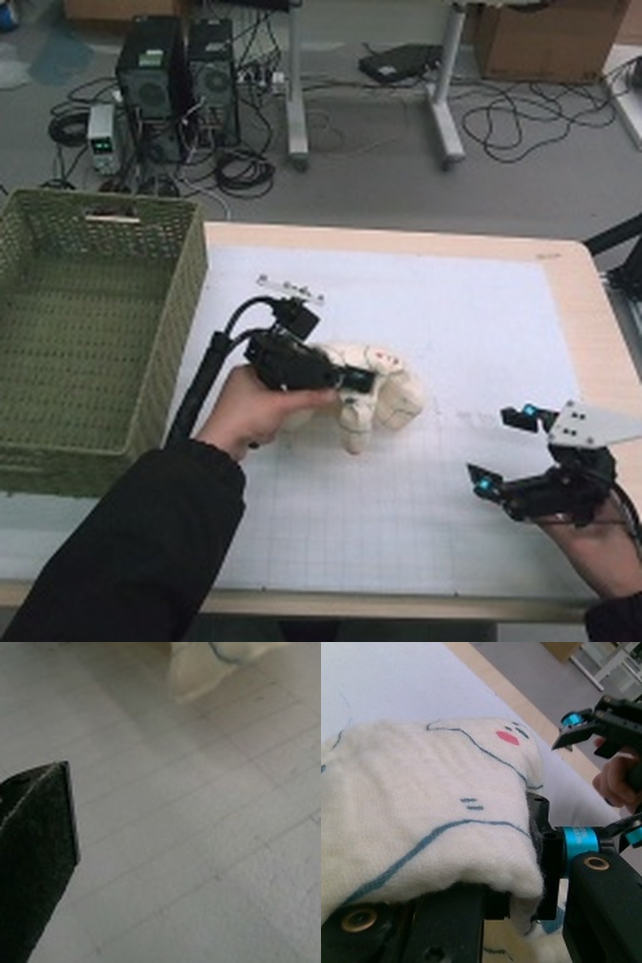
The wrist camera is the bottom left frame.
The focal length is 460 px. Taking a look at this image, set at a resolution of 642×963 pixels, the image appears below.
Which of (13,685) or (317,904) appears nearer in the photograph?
(317,904)

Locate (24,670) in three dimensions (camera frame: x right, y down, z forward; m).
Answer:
(-0.077, -0.076, 0.271)

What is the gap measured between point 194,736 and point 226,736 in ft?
0.051

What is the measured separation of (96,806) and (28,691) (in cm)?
9.5

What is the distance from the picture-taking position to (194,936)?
0.526 feet

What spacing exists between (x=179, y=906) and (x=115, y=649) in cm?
17.4

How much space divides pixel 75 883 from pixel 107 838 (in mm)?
22

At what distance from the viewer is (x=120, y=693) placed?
249 millimetres

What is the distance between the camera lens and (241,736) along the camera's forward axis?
0.724 feet

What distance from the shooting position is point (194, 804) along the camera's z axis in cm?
19.7

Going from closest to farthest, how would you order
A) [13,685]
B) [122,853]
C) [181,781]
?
1. [122,853]
2. [181,781]
3. [13,685]

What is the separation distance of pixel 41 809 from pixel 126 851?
4.34 inches

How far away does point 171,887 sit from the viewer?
17.3cm

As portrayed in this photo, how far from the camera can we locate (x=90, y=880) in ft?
0.585

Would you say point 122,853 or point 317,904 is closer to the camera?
point 317,904

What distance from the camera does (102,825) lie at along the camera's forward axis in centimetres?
19.4

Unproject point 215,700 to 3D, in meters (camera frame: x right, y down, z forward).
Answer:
(0.029, -0.054, 0.240)

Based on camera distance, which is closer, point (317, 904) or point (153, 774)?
point (317, 904)

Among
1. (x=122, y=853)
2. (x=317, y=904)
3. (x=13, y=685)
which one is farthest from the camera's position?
(x=13, y=685)

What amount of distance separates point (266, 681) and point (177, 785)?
89 mm

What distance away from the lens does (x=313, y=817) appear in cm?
18.6

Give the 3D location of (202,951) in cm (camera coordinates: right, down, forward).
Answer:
(1.5, 4.9, 15.6)

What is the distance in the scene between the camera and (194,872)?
0.577 feet
